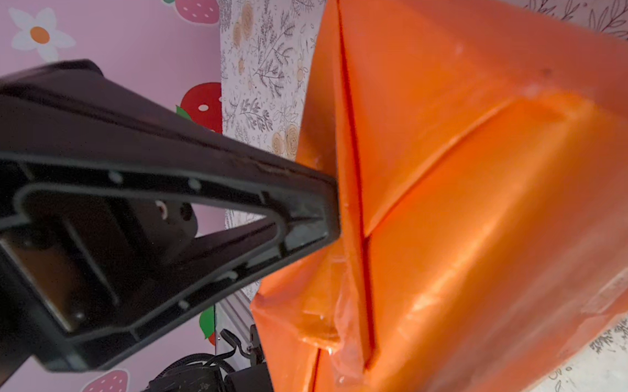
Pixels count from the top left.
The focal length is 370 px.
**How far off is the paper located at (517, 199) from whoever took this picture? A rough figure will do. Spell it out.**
Five centimetres

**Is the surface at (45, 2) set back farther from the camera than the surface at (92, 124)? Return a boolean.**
True

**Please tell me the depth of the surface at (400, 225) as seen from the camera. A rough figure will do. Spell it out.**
Seven centimetres

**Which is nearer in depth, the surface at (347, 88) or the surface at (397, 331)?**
The surface at (397, 331)

